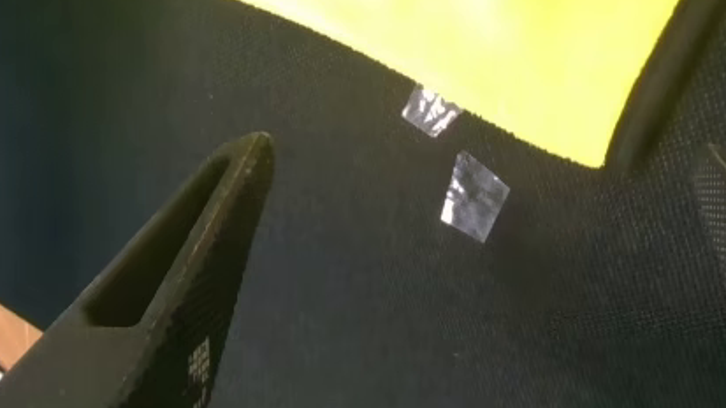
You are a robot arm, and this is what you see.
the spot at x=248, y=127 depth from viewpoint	9.0in
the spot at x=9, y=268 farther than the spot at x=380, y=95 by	5.7in
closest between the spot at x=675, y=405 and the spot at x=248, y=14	The spot at x=675, y=405
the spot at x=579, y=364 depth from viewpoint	7.5in
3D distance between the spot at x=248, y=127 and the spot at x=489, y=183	3.9in
